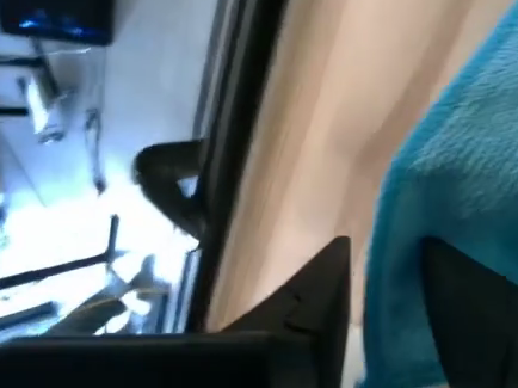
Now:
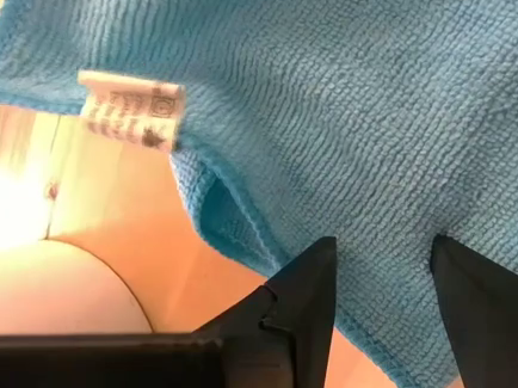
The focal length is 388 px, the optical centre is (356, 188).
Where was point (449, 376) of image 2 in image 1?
out of view
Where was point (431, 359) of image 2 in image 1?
out of view
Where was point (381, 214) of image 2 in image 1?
out of view
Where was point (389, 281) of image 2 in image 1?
out of view
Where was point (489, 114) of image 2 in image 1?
out of view
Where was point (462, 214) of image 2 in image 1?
out of view
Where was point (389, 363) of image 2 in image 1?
out of view
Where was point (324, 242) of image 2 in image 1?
on the gripper
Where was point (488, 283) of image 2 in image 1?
on the gripper
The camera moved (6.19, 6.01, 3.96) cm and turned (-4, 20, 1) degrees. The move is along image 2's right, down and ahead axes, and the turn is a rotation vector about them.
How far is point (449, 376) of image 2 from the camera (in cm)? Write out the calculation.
In image 1: out of view, so can't triangulate
Estimated depth: about 11.2 cm
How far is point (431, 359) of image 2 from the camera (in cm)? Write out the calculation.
In image 1: out of view, so can't triangulate
Estimated depth: about 11.2 cm
